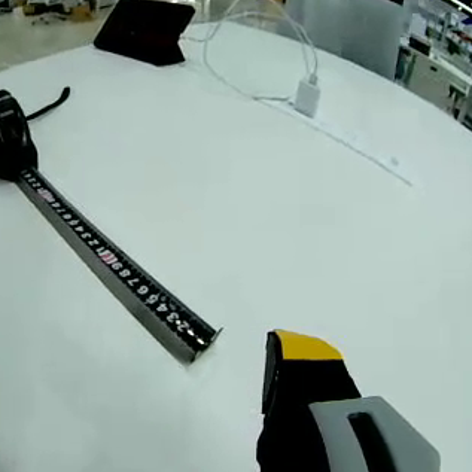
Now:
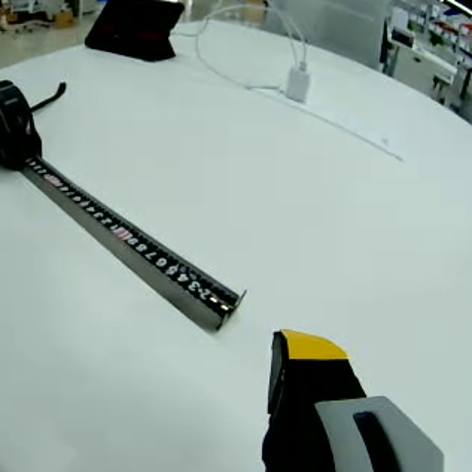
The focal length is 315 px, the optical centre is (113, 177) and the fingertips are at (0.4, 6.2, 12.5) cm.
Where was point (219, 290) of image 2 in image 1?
[197, 323]
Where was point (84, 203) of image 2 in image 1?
[73, 221]
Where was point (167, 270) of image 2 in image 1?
[147, 298]
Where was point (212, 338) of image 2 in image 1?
[186, 371]
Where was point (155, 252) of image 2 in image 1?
[138, 279]
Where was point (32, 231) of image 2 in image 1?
[21, 246]
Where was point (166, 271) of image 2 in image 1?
[146, 300]
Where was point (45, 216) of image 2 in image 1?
[36, 230]
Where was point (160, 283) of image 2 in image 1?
[139, 311]
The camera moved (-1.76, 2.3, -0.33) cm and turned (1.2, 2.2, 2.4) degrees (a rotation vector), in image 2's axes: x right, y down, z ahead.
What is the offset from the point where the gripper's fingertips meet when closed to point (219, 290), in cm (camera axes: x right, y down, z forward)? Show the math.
Match in image 1: (197, 323)
Lens distortion: too large to triangulate
Depth ~ 18.7 cm
Right of the camera ~ 6.8 cm
Down from the camera ~ 7.3 cm
From the fingertips = (right, down, depth) - fingertips = (6.8, 7.3, 18.7) - (0.4, 6.2, 12.5) = (6.4, 1.1, 6.2) cm
Would closing now pinch that exact spot? no
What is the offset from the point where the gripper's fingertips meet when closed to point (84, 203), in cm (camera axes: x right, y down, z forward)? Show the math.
Match in image 1: (73, 221)
Lens distortion: small
Without the rotation = (73, 221) rotated by (-1.2, -2.2, -2.4) degrees = (63, 230)
Shift in y = 230 - 203 = 27 px
Pixels from centre = 230 - 177 = 53 px
Depth = (focal length * move down - pixels from centre * move ahead) / shift = (315 * 2.3 - 53 * (-0.33)) / 27 = (724.5 - (-17.49)) / 27 = 741.99 / 27 = 27.5 cm
Right of the camera = (x - centre x) * depth / focal length = (84 - 113) * 27.5 / 315 = -2.5 cm
Down from the camera = (y - centre y) * depth / focal length = (203 - 177) * 27.5 / 315 = 2.3 cm
From the fingertips = (right, down, depth) - fingertips = (-2.5, 2.3, 27.5) - (0.4, 6.2, 12.5) = (-2.9, -3.9, 15.0) cm
Would closing now pinch that exact spot? no
